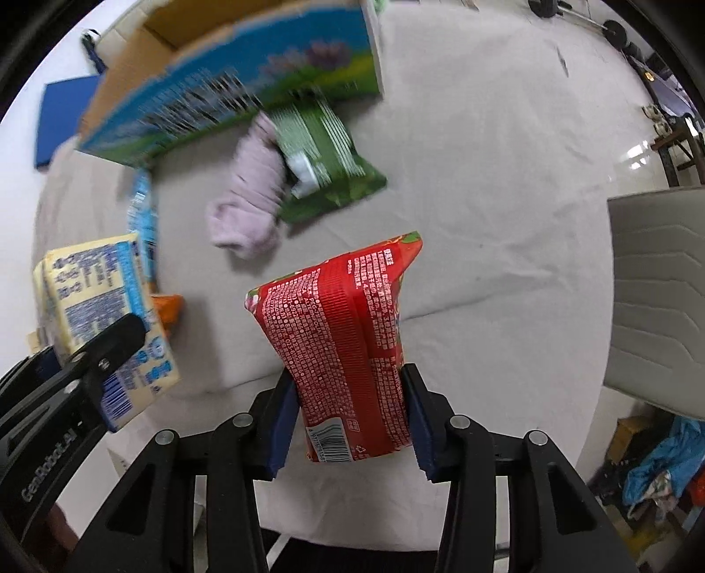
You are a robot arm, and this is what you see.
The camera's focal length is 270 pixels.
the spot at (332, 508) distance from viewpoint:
19.1 centimeters
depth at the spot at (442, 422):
7.7 centimeters
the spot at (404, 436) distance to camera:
10.7 centimeters
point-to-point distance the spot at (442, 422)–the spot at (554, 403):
16.1 centimeters
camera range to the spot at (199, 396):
21.1 centimeters
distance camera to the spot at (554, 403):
15.8 centimeters
